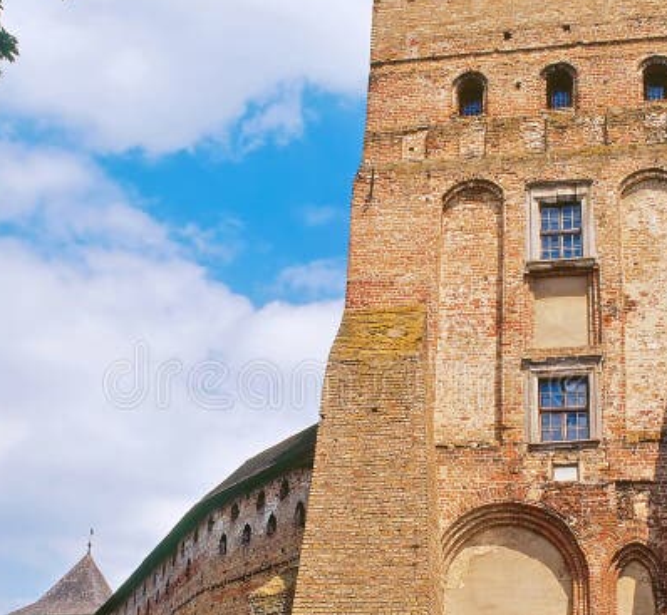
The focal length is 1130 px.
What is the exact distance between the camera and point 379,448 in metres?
16.9

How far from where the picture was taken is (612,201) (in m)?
19.6

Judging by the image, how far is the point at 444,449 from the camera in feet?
59.8

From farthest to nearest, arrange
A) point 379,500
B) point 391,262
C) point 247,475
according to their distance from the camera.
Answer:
point 247,475 → point 391,262 → point 379,500

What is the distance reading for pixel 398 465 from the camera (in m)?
16.7

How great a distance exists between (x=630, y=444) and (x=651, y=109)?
20.8 feet

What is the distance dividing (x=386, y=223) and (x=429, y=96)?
312 centimetres

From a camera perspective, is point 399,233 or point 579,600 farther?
point 399,233

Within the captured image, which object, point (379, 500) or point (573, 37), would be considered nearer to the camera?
point (379, 500)

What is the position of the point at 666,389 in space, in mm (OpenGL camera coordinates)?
(5296, -1308, -17867)

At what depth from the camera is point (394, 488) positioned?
54.1 ft

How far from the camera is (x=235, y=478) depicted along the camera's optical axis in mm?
29912

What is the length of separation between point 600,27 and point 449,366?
7434mm

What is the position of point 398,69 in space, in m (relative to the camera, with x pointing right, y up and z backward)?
(1.25, 4.57, -22.00)

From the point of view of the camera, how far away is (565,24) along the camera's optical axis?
71.4 feet

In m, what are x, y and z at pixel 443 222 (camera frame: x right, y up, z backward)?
(1.96, 1.52, -20.26)

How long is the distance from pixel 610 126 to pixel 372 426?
7371mm

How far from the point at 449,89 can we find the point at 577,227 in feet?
12.7

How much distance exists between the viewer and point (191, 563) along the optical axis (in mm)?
29939

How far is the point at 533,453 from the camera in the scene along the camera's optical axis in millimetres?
17879

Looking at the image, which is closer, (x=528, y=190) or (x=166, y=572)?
(x=528, y=190)

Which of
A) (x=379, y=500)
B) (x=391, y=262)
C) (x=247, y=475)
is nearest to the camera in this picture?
(x=379, y=500)

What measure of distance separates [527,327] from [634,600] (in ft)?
16.0
